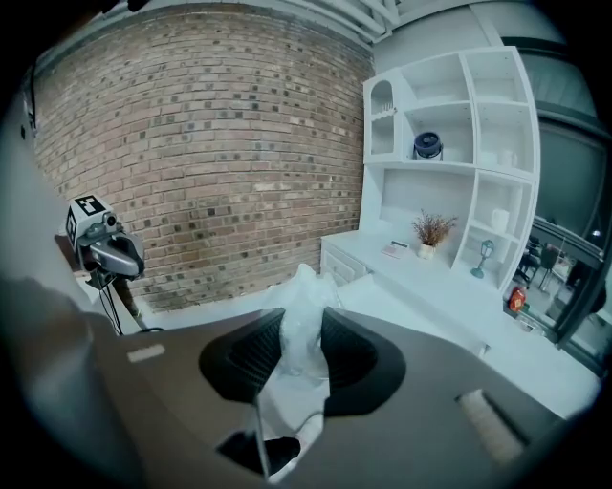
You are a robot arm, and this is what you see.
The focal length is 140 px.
viewer distance to the surface at (407, 321) (metres) = 0.459
d_depth(the surface at (221, 235), the surface at (386, 308)) (metres) = 0.241
range to the surface at (376, 126) (metres) = 0.806
the surface at (393, 205) depth estimate (metres) = 1.075
depth to the surface at (435, 234) (metres) = 0.591
the surface at (397, 267) depth estimate (metres) = 0.618
